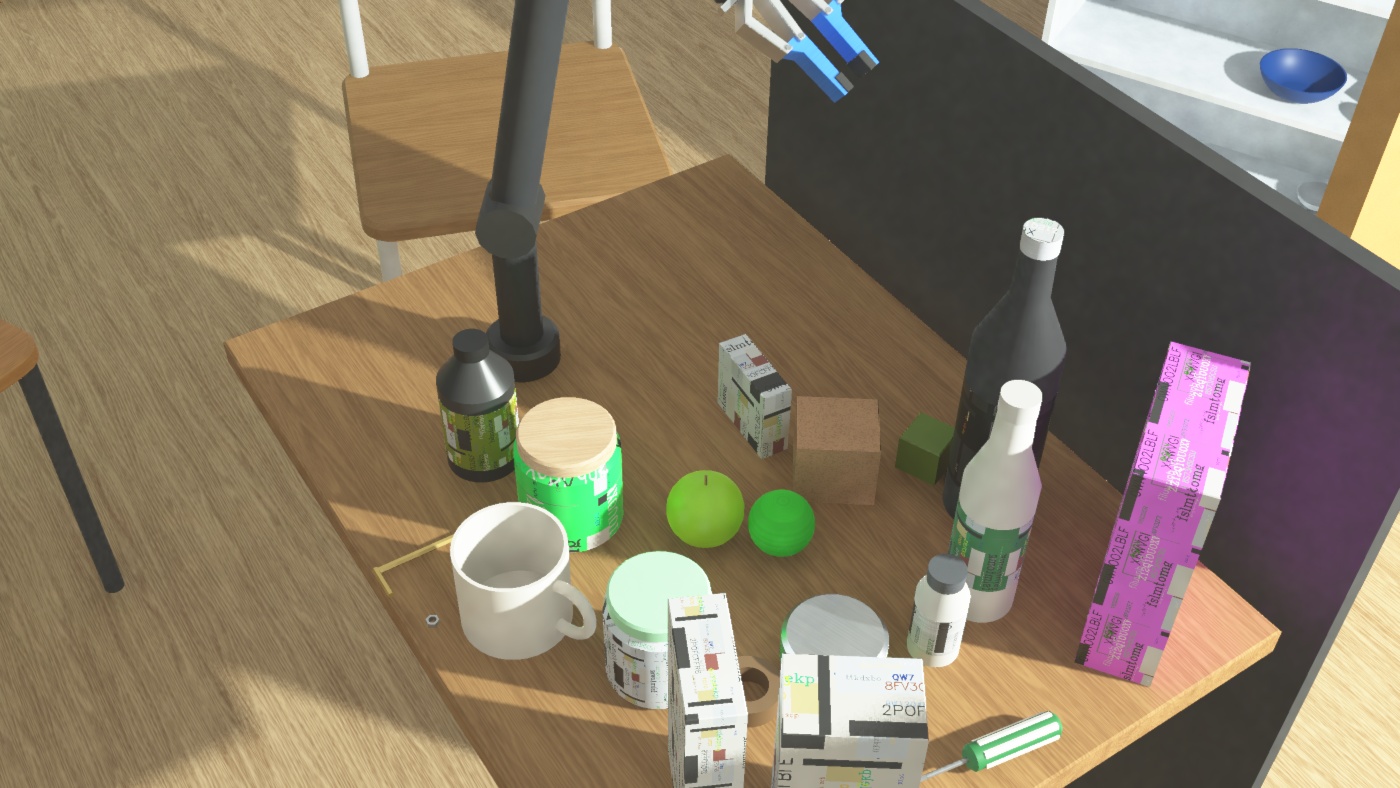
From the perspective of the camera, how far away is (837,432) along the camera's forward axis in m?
1.29

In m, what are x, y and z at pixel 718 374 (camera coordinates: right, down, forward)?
(0.017, -0.018, 1.386)

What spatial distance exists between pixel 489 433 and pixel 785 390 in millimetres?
261

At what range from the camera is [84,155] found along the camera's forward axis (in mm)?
2923

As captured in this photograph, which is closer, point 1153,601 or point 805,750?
point 805,750

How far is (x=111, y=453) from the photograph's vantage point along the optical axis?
7.688ft

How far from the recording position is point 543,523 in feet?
3.96

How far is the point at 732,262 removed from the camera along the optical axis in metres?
1.56

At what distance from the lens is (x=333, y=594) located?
214.7 cm

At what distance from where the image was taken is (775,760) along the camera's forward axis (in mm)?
1051

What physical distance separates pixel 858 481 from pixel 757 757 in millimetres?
276

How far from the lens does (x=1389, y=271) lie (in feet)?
3.58

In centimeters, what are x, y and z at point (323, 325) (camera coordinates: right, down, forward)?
(-37.4, -6.8, 148.5)

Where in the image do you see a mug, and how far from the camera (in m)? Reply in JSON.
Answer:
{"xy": [516, 561], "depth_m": 1.249}

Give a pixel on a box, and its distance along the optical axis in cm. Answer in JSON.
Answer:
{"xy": [754, 396], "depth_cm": 132.5}

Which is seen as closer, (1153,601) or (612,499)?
(1153,601)

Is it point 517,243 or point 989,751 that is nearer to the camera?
point 989,751

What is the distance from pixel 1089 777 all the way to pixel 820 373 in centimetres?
60.0

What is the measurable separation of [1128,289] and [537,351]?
0.54 m
